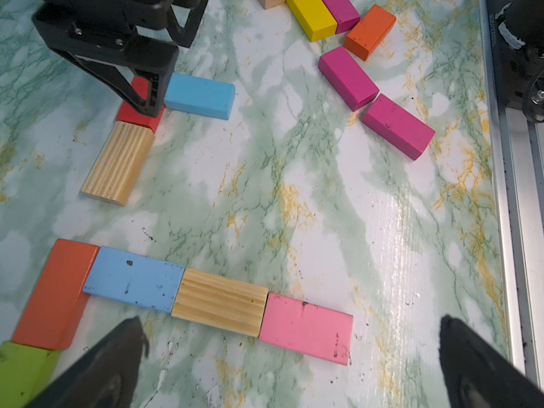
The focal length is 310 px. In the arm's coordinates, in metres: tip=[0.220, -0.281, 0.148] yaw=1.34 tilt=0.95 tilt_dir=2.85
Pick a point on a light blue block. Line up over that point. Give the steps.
Light blue block: pixel (137, 279)
Where the gripper would land: (269, 332)
Error right in the picture ≈ -0.089 m
Error up in the picture ≈ 0.030 m
Picture right, in the arm's axes = (cos(yaw), sin(yaw)) = (cos(1.34), sin(1.34)) = (0.229, 0.973)
Picture up, in the arm's axes = (-sin(yaw), cos(yaw)) = (-0.973, 0.229)
Move = error right × picture right + error up × picture up = -0.089 × (0.229, 0.973) + 0.030 × (-0.973, 0.229) = (-0.050, -0.080) m
New position = tip + move = (0.220, -0.281) + (-0.050, -0.080) = (0.170, -0.361) m
Distance to move = √((-0.050)² + (-0.080)²) = 0.094 m
Already lined up (within 0.02 m)? 0.094 ≥ 0.02, so no
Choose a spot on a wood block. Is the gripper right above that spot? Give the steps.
Wood block: pixel (222, 302)
Where the gripper would land: (269, 332)
Error right in the picture ≈ -0.032 m
Error up in the picture ≈ 0.017 m
Picture right, in the arm's axes = (cos(yaw), sin(yaw)) = (cos(1.34), sin(1.34)) = (0.229, 0.973)
Picture up, in the arm's axes = (-sin(yaw), cos(yaw)) = (-0.973, 0.229)
Move = error right × picture right + error up × picture up = -0.032 × (0.229, 0.973) + 0.017 × (-0.973, 0.229) = (-0.024, -0.027) m
New position = tip + move = (0.220, -0.281) + (-0.024, -0.027) = (0.196, -0.308) m
Distance to move = √((-0.024)² + (-0.027)²) = 0.036 m
Lined up (within 0.02 m)? 0.036 ≥ 0.02, so no
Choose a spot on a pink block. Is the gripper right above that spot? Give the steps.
Pink block: pixel (303, 328)
Where the gripper would land: (269, 332)
Error right in the picture ≈ 0.022 m
Error up in the picture ≈ 0.003 m
Picture right, in the arm's axes = (cos(yaw), sin(yaw)) = (cos(1.34), sin(1.34)) = (0.229, 0.973)
Picture up, in the arm's axes = (-sin(yaw), cos(yaw)) = (-0.973, 0.229)
Move = error right × picture right + error up × picture up = 0.022 × (0.229, 0.973) + 0.003 × (-0.973, 0.229) = (0.002, 0.022) m
New position = tip + move = (0.220, -0.281) + (0.002, 0.022) = (0.222, -0.259) m
Distance to move = √(0.002² + 0.022²) = 0.022 m
Lined up (within 0.02 m)? 0.022 ≥ 0.02, so no
